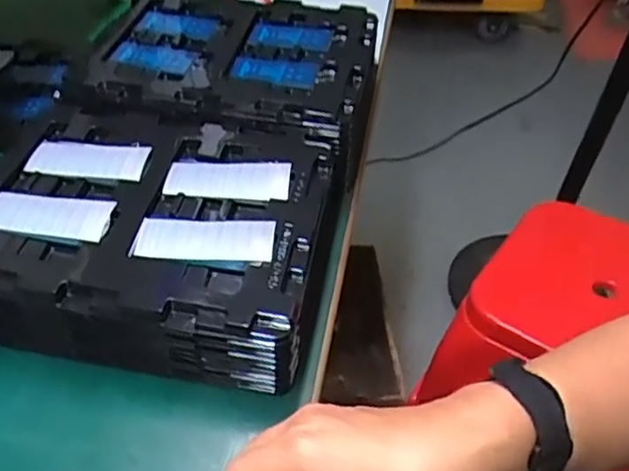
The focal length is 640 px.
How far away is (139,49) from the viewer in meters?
0.626

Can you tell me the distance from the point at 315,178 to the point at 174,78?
0.581 feet

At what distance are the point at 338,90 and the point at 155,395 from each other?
0.309 m

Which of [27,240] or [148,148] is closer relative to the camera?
[27,240]

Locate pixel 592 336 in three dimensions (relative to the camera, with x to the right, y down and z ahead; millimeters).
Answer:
(167, 61, 398)

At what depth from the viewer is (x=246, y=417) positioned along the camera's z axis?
447mm

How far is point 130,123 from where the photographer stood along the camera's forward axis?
0.565m

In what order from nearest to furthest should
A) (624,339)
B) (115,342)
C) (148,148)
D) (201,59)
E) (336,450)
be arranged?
(336,450)
(624,339)
(115,342)
(148,148)
(201,59)

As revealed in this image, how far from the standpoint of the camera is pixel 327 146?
0.560m

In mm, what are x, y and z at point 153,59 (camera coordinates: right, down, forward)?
(-156, -171, 611)

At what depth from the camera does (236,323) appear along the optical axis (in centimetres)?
41.5

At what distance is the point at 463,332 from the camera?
2.977ft

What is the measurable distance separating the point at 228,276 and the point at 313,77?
244 millimetres

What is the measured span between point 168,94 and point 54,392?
27.9 cm

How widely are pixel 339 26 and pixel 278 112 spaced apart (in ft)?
0.550

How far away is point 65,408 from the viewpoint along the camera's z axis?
43.1cm

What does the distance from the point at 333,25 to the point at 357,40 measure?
39 mm

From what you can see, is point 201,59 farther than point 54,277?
Yes

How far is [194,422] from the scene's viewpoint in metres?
0.436

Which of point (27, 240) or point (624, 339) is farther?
point (27, 240)

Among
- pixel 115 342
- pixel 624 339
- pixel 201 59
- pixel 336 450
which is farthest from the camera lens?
pixel 201 59

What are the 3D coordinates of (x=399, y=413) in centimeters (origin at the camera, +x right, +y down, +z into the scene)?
(4.5, 9.4, 34.0)

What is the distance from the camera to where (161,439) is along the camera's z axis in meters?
0.423
